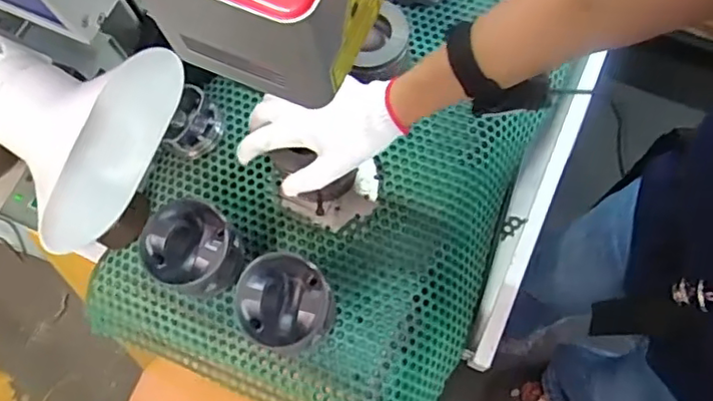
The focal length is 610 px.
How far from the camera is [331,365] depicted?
2.055 feet

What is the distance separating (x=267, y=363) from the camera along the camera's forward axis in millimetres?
633

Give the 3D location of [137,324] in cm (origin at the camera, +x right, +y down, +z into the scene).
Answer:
(-23.6, 13.2, 65.9)

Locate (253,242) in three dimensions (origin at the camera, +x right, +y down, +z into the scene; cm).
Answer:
(-11.3, 4.5, 66.8)

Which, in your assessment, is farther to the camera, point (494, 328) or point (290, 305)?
point (494, 328)

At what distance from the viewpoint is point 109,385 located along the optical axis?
4.660ft

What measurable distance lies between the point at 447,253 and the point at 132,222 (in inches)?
14.00

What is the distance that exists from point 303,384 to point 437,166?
0.892 ft

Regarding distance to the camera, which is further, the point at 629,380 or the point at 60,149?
the point at 629,380

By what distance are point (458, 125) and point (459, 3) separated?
0.175 metres

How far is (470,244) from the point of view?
0.681 metres

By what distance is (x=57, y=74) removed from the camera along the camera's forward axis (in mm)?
497

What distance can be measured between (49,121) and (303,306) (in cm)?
27.0

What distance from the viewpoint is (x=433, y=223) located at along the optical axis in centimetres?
66.6

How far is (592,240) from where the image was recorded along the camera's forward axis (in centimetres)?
71.8

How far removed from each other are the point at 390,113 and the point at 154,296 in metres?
0.329

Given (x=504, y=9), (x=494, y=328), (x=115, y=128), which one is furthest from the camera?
(x=494, y=328)

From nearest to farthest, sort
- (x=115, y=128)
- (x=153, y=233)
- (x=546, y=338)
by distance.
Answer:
(x=115, y=128) → (x=153, y=233) → (x=546, y=338)

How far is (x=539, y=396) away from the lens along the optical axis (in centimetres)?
124.9

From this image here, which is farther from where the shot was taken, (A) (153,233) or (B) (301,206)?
(B) (301,206)

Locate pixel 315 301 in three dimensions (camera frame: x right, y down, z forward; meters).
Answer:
(-0.038, 0.094, 0.575)

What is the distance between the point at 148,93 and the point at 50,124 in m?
0.079

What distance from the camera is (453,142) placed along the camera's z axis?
692mm
